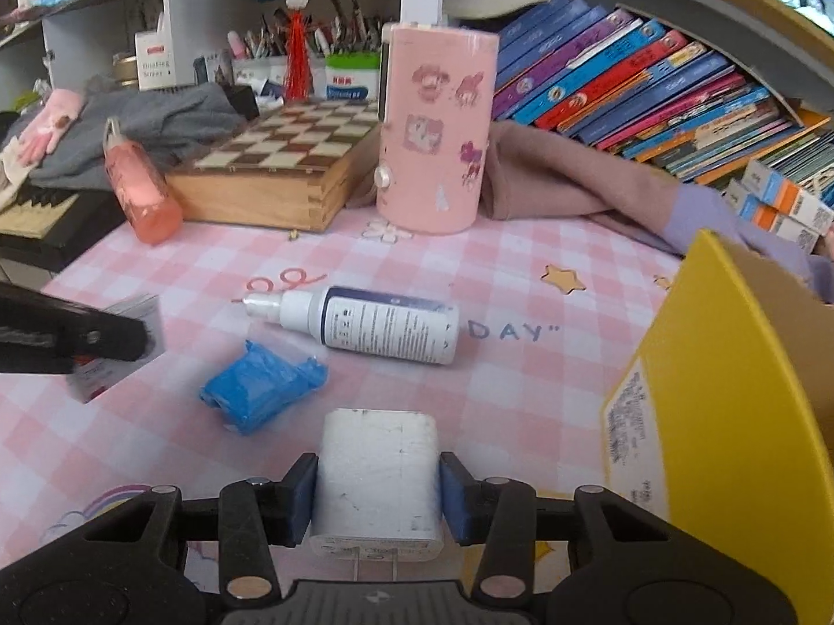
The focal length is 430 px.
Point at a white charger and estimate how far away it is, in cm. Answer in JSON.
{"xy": [376, 484], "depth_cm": 12.2}
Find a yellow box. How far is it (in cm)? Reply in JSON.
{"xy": [737, 391], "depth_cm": 9.7}
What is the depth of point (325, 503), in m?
0.118
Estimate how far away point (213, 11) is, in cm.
51.6
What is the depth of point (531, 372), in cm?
23.3
